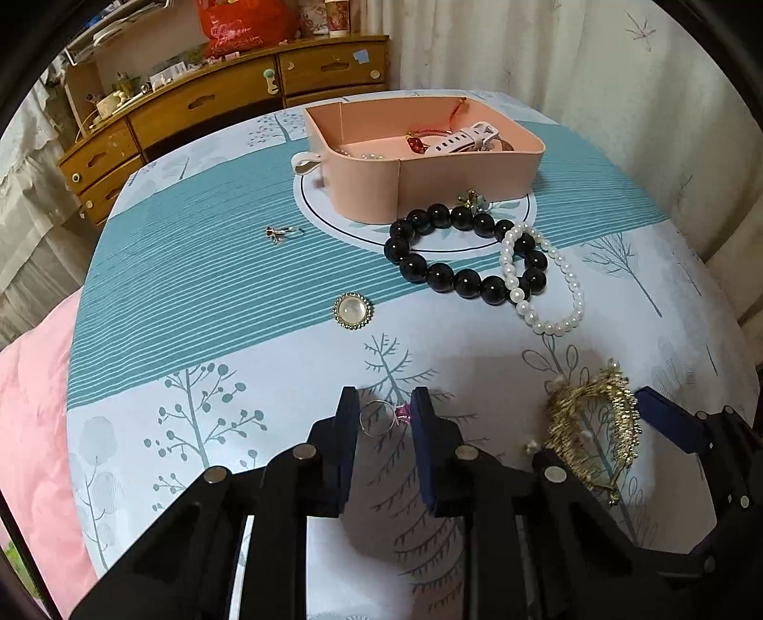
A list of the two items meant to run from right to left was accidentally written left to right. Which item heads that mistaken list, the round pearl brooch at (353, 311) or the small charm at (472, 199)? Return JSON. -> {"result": "the round pearl brooch"}
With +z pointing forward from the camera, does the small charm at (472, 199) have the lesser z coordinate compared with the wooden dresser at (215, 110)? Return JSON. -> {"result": "yes"}
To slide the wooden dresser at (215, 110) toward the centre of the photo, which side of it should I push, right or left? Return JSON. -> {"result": "left"}
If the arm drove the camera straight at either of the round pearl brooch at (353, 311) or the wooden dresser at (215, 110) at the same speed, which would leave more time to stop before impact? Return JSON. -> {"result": "the wooden dresser"}
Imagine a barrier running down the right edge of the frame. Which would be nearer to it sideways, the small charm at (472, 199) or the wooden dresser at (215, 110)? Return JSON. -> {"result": "the small charm"}
